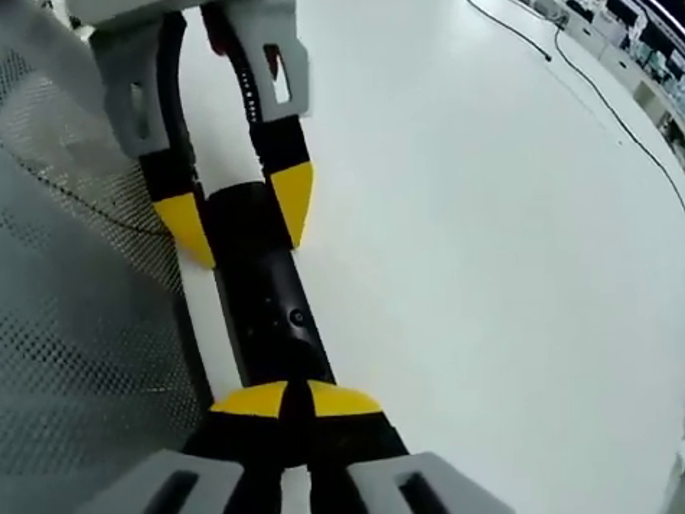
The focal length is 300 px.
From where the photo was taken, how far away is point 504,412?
0.461ft

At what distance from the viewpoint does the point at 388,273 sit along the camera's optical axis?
0.168 m

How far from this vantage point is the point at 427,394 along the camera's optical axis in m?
0.142

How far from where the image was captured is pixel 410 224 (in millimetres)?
182

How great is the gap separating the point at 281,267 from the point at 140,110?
0.324 ft

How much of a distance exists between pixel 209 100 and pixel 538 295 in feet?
0.964

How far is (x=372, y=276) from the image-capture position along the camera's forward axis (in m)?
0.166

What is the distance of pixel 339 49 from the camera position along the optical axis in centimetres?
26.8

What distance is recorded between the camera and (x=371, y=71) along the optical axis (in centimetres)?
25.2

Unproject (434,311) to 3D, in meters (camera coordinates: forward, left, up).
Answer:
(0.162, -0.052, -0.030)

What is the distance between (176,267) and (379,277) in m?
0.116

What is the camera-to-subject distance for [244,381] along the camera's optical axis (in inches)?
5.20

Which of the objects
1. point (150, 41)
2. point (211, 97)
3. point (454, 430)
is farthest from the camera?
point (211, 97)

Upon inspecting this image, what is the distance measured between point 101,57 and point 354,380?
0.615ft

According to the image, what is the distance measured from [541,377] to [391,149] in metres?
0.186

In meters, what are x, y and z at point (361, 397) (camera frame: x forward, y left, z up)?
(0.090, -0.007, -0.045)

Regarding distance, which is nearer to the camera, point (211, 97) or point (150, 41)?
point (150, 41)

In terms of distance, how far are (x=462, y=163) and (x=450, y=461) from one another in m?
0.198

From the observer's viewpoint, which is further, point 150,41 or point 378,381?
point 378,381

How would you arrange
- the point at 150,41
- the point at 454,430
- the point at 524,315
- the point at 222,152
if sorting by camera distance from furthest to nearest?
the point at 222,152, the point at 524,315, the point at 454,430, the point at 150,41

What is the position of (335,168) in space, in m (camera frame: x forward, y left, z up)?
(0.194, 0.004, 0.058)

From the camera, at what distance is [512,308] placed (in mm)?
167

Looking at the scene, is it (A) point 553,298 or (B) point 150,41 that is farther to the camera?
(A) point 553,298
